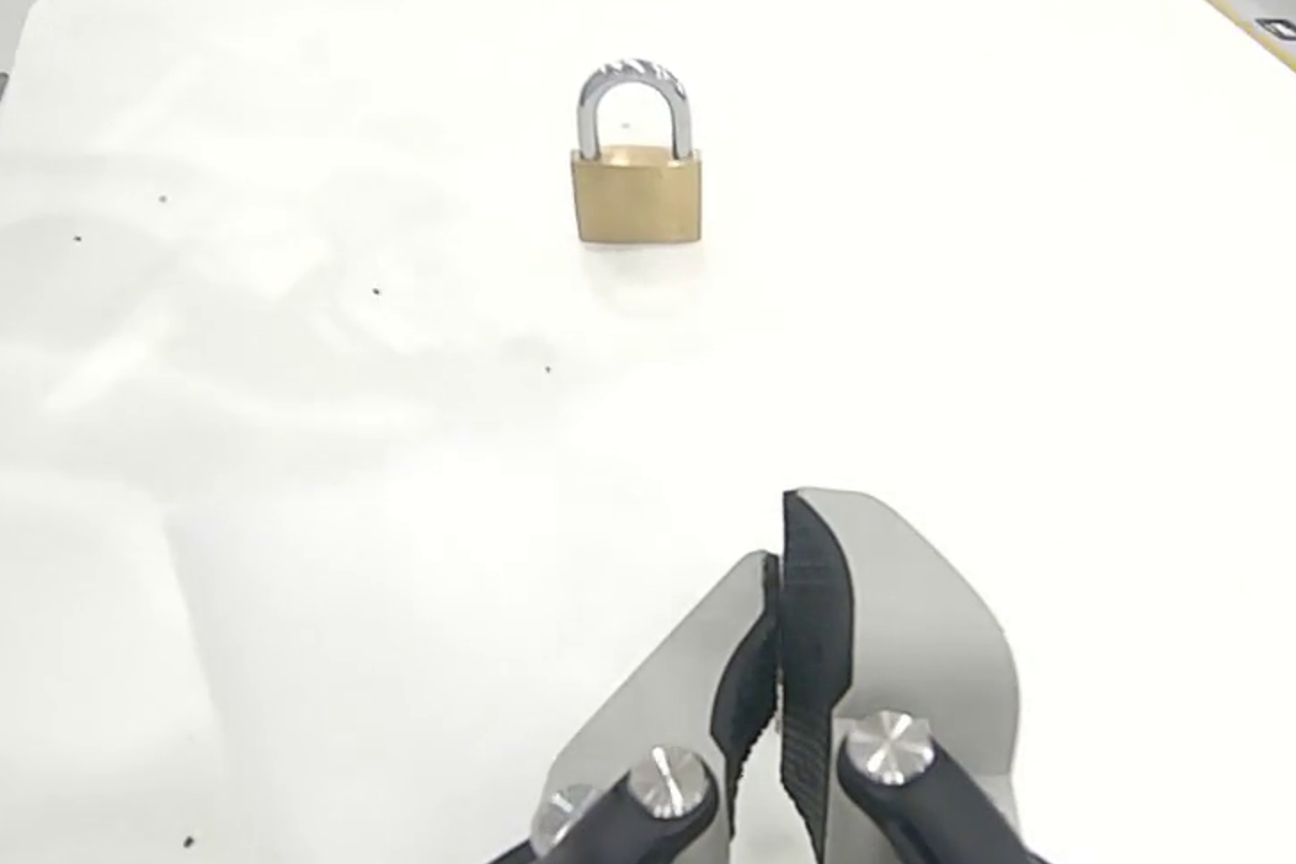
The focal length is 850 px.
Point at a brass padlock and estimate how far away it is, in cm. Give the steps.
Position in the image: (635, 196)
Opposite edges: (576, 152), (696, 152)
Apparent span = 696 - 576 = 120 px
Actual span ~ 4.2 cm
Distance from the camera = focal length * actual span / apparent span = 850 * 4.2 / 120 = 29.8 cm
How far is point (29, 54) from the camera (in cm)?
38.0
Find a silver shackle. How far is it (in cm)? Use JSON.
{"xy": [605, 79], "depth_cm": 27.4}
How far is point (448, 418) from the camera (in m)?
0.260
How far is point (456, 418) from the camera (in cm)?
26.1
